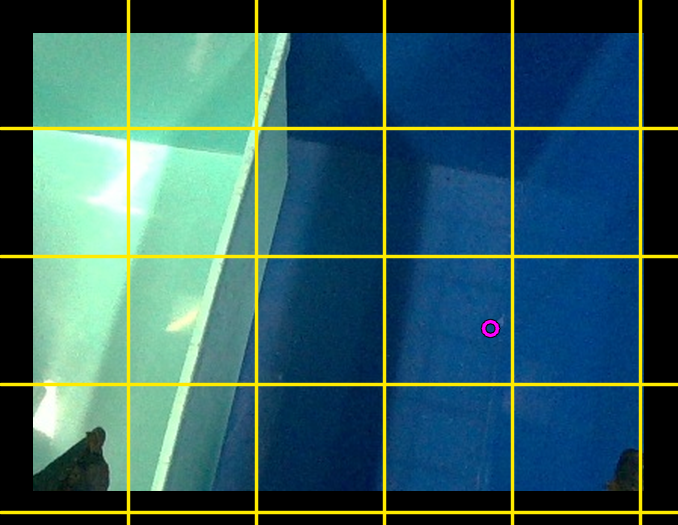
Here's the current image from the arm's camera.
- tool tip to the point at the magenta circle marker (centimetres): 19.0
